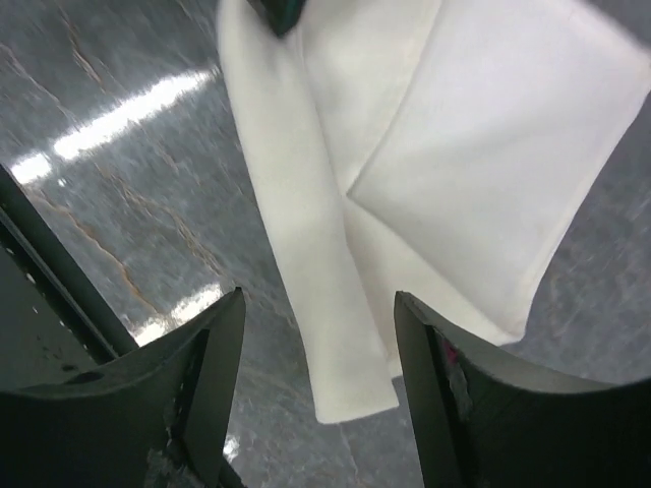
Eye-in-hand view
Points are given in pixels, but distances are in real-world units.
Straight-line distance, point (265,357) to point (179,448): 170 mm.
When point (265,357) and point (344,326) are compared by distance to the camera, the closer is point (344,326).
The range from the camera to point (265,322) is 245 mm.
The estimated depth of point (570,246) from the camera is 273 mm.
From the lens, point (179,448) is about 82 mm away.
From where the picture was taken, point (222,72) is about 213 mm away.
